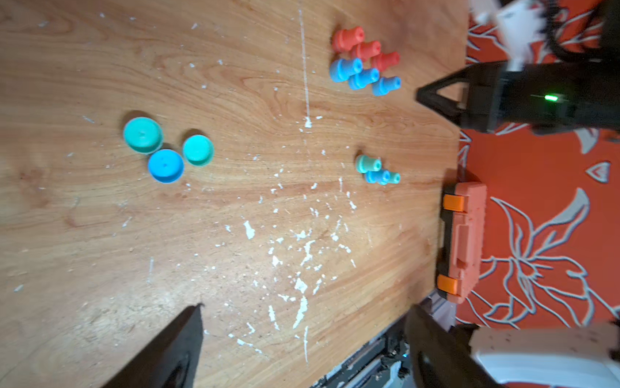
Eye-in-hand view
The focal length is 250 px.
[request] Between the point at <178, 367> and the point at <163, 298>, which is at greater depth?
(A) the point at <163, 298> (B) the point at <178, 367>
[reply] (A) the point at <163, 298>
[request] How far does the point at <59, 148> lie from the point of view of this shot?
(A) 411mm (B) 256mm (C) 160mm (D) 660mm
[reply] (C) 160mm
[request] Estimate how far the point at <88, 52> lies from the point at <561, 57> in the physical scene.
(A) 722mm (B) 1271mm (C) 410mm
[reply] (C) 410mm
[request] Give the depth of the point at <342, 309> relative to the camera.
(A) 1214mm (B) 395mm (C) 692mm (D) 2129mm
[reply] (B) 395mm
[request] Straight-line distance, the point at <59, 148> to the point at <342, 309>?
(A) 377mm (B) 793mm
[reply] (A) 377mm
